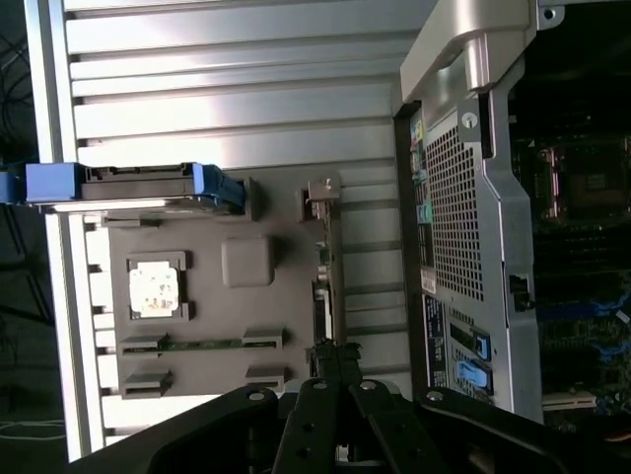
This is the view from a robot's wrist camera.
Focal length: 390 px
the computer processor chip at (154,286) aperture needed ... 44 mm
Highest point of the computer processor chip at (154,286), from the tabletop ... 22 mm
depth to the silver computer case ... 220 mm
